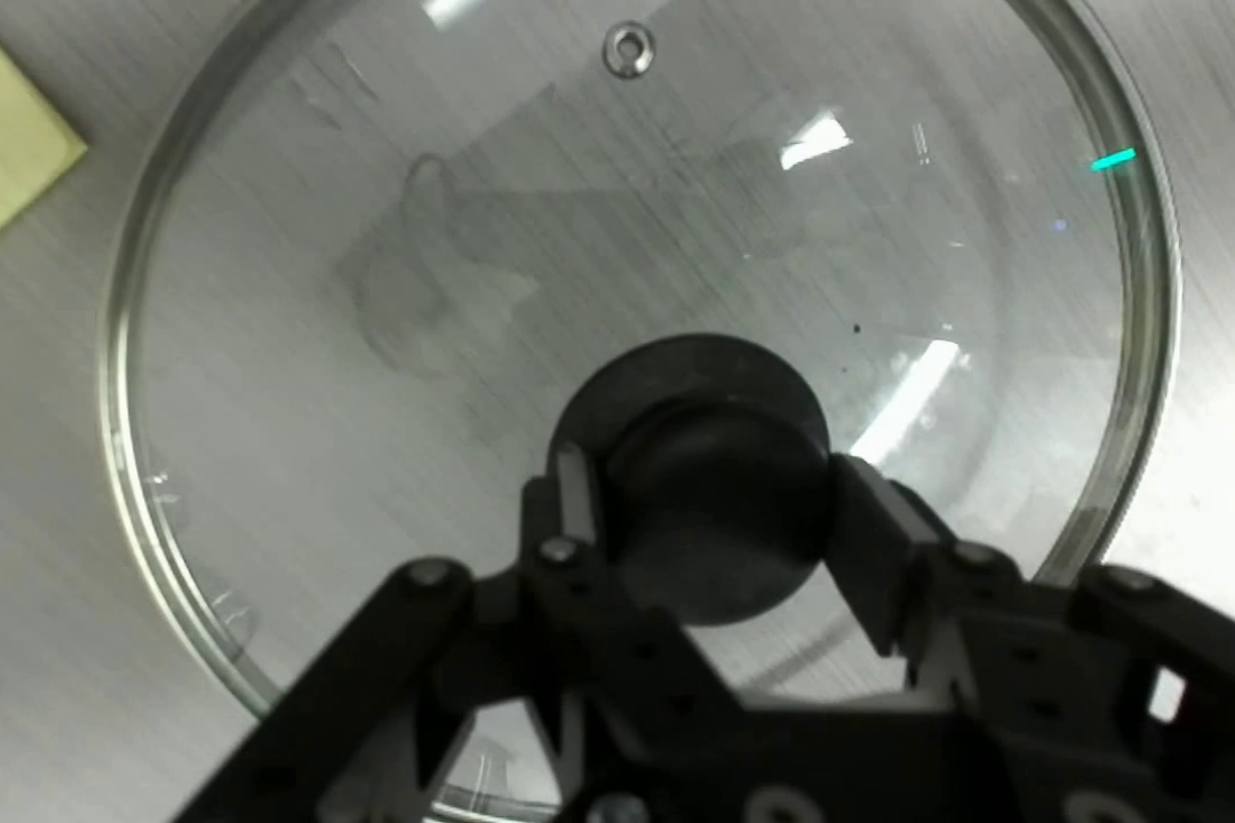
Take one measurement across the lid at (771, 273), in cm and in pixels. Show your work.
True span ~ 24.8 cm
Opposite edges: (102, 382), (1169, 209)
Apparent span = sqrt((1169 - 102)**2 + (382 - 209)**2) = 1081 px
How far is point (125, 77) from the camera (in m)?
0.225
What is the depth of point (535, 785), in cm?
29.2
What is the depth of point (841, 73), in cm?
22.4
